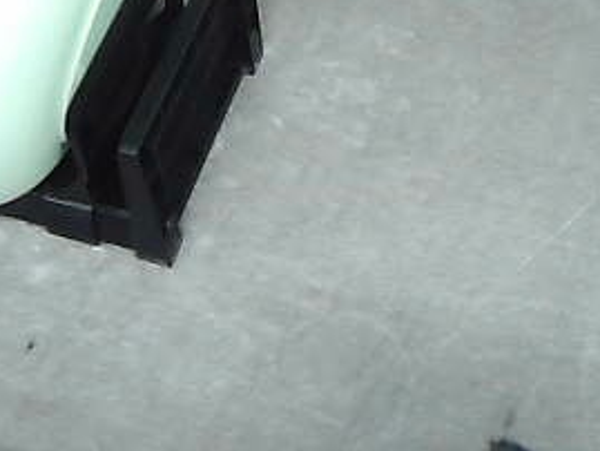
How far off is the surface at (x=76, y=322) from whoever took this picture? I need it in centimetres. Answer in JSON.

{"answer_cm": 40.4}

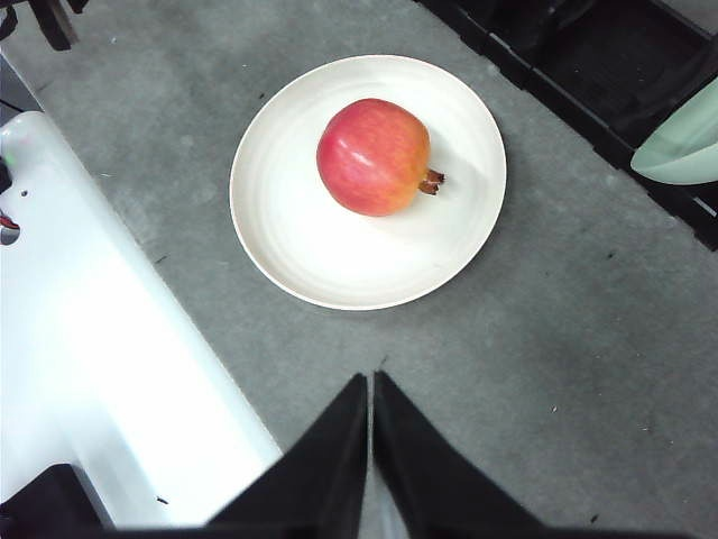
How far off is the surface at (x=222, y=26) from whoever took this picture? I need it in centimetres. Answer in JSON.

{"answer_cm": 45.9}

